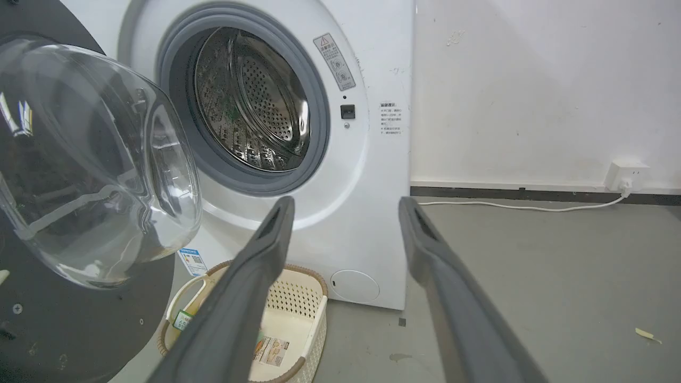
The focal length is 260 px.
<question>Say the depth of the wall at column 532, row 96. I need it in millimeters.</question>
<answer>~767 millimeters</answer>
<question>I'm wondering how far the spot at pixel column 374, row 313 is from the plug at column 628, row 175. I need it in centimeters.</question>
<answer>~90.2 centimeters</answer>
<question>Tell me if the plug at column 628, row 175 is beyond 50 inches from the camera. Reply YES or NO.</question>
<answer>NO</answer>
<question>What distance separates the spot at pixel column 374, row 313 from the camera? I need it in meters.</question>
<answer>~0.632 meters</answer>
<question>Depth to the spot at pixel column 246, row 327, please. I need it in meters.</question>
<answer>~0.065 meters</answer>
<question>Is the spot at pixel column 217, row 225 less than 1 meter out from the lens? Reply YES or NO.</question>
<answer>YES</answer>
